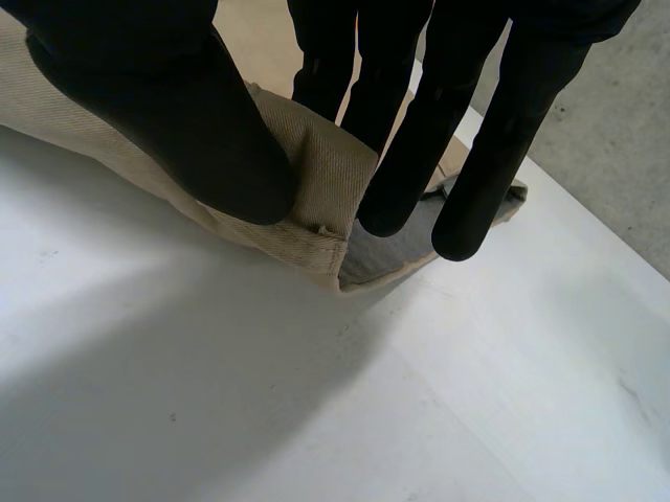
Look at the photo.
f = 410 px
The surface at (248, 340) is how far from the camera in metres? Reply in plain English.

I'd say 0.161m.

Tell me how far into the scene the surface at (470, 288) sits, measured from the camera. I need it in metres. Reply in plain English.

Roughly 0.271m from the viewpoint.

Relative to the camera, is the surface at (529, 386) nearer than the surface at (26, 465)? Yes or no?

no

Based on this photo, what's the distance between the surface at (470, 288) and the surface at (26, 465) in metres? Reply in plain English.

About 0.239m apart.

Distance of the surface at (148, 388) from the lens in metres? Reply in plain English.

Somewhere near 0.132m.

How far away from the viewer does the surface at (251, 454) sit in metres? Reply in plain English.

Roughly 0.135m from the viewpoint.

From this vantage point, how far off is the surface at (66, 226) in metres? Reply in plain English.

Roughly 0.154m.

